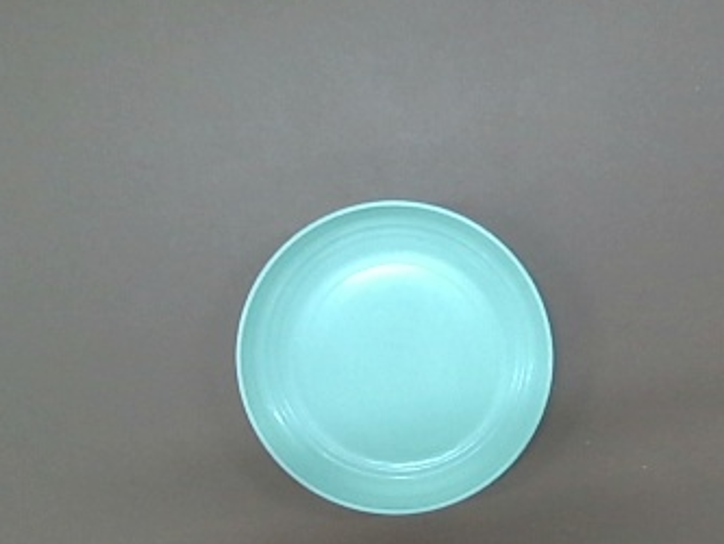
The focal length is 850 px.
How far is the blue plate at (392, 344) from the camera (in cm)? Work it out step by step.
Real span ≈ 19.7 cm
Edge pixels: (238, 357), (551, 357)
Apparent span = 551 - 238 = 313 px
Distance from the camera = focal length · real span / apparent span = 850 · 19.7 / 313 = 53.5 cm
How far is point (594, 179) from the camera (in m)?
0.542
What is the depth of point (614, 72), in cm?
53.3
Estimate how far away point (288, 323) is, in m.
0.540
